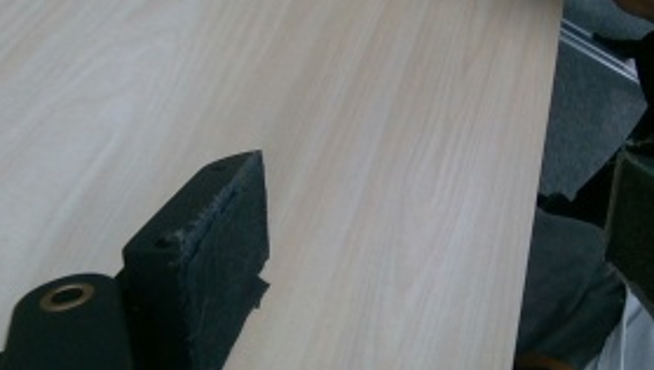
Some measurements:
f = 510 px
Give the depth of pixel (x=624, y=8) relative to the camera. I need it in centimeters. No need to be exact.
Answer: I'd estimate 37 cm.
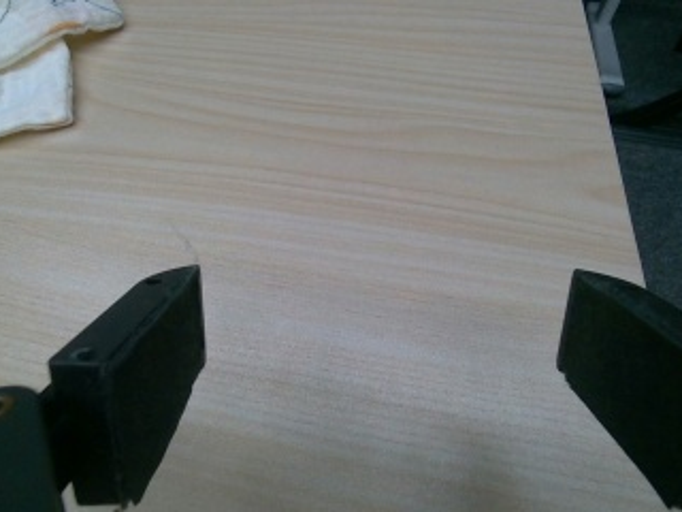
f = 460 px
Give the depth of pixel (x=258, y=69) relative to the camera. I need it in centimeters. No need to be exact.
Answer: I'd estimate 21 cm.
